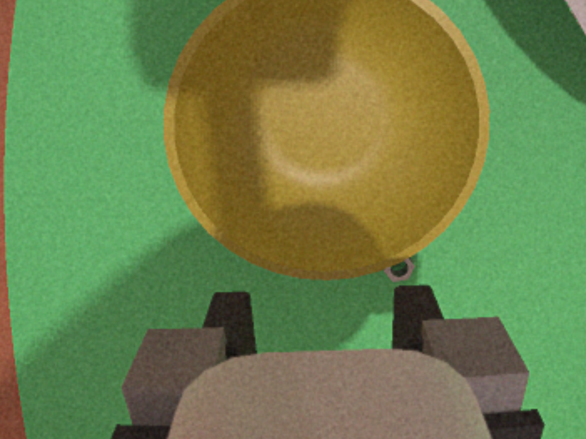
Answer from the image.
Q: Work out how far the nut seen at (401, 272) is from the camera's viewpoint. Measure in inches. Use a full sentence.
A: In this image, the depth of the nut seen at (401, 272) is roughly 7.4 inches.
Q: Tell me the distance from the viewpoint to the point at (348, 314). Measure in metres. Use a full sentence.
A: Measured from the camera, the point at (348, 314) is 0.199 metres away.
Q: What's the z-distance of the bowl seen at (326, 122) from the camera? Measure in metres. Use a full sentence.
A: The distance from the camera to the bowl seen at (326, 122) is 0.168 metres.
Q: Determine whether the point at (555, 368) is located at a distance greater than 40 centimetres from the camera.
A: Nope
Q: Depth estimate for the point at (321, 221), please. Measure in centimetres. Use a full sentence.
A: Measured from the camera, the point at (321, 221) is 17.2 centimetres away.
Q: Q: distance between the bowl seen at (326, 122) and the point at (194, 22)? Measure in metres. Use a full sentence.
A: The estimated distance from the point at (194, 22) to the bowl seen at (326, 122) is 0.052 metres.
